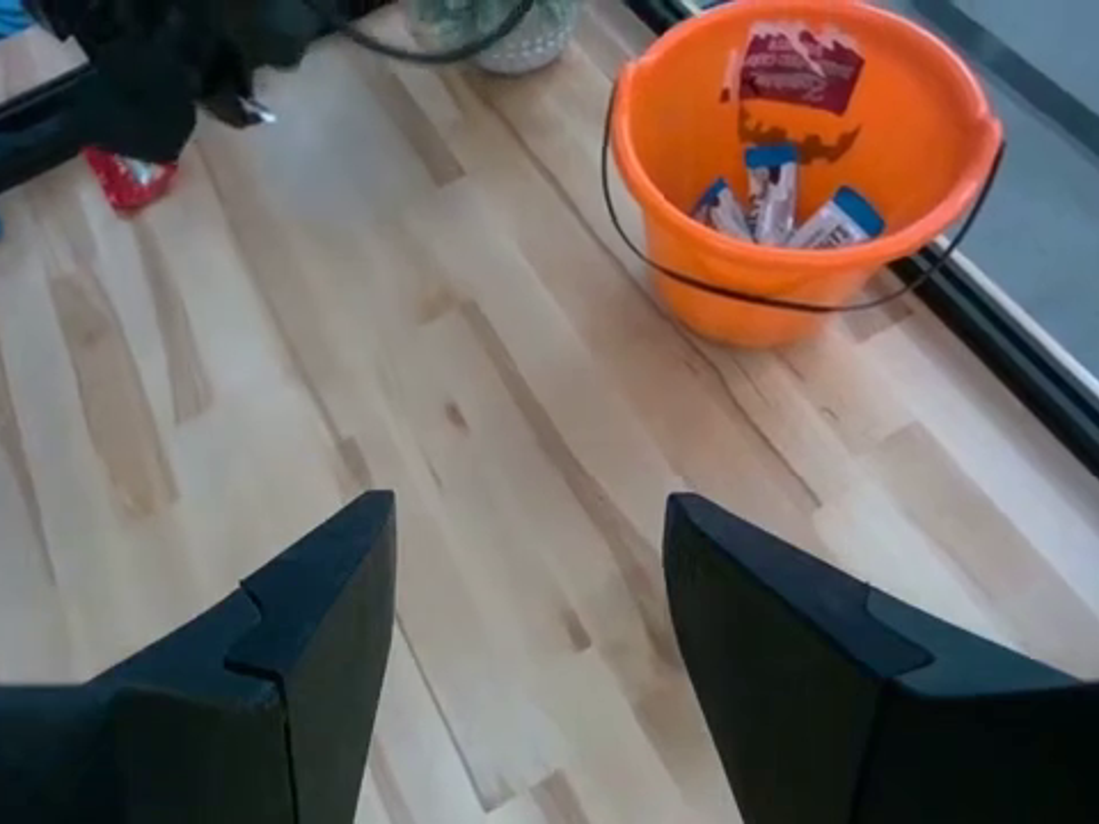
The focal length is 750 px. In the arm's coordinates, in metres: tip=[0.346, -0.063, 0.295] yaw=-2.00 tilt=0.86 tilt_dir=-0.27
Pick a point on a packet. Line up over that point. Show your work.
Packet: at (768, 159)
Spot straight below the gripper: (610, 716)
Offset right in the image ≈ 0.117 m
Offset up in the image ≈ 0.297 m
Image right, in the arm's axes = (cos(yaw), sin(yaw)) = (cos(-2.00), sin(-2.00)) = (-0.416, -0.909)
Image up, in the arm's axes = (-sin(yaw), cos(yaw)) = (0.909, -0.416)
Move = offset right × image right + offset up × image up = 0.117 × (-0.416, -0.909) + 0.297 × (0.909, -0.416) = (0.221, -0.230) m
Goal = tip + move = (0.346, -0.063) + (0.221, -0.230) = (0.567, -0.293) m
Length of the move = √(0.221² + (-0.230)²) = 0.319 m
Already lined up (within 0.02 m)? 0.319 ≥ 0.02, so no
